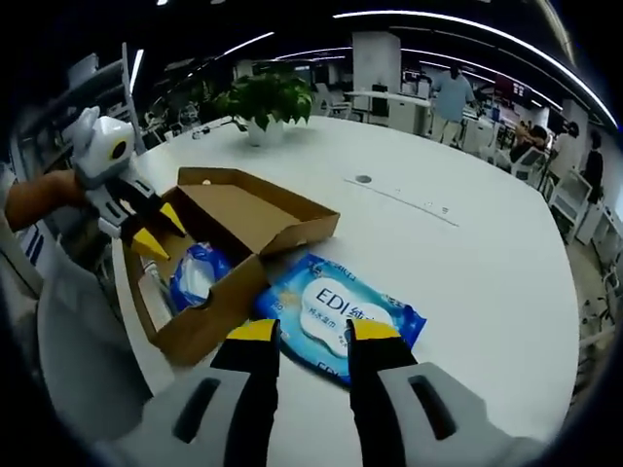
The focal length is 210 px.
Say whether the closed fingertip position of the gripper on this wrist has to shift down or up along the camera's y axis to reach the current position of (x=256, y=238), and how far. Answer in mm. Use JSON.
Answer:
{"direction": "up", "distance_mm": 45}

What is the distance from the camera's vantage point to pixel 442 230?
0.343 meters

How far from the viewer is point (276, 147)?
70.7 centimetres

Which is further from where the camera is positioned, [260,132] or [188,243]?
[260,132]

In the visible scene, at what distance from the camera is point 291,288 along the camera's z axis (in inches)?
9.21

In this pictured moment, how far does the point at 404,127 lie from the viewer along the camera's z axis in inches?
100.92

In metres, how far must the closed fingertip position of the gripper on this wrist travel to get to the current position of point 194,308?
0.132

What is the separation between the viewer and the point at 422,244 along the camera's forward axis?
0.321 meters

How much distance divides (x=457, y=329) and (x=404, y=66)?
6206 mm

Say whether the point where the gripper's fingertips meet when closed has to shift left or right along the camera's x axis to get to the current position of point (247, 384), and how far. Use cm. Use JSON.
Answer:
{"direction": "left", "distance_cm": 3.4}

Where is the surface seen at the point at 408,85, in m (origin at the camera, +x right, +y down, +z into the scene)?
(2.433, -3.688, 3.839)

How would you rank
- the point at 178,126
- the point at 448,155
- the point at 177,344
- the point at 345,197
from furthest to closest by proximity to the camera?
the point at 178,126
the point at 448,155
the point at 345,197
the point at 177,344

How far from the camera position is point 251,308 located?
23.6cm

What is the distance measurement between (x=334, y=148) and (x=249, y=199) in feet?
1.328

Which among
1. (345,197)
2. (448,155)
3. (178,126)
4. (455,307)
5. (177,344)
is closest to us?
(177,344)

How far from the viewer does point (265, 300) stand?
0.713 feet

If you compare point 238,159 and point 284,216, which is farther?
point 238,159

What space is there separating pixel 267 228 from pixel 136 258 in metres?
0.263

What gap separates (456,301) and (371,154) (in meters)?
0.517

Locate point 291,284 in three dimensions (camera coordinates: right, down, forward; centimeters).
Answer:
(-2.5, 6.5, 23.7)

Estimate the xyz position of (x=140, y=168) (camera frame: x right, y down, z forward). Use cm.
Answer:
(-98.1, -34.9, 82.5)

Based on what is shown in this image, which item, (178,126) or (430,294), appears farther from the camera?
(178,126)

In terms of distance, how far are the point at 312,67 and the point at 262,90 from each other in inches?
231.58

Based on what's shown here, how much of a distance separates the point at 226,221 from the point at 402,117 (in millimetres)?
3116

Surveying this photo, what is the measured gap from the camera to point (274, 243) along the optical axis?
21.7 centimetres

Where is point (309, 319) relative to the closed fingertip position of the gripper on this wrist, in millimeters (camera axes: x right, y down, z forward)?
(-15, 41, 77)

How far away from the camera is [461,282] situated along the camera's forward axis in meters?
0.254
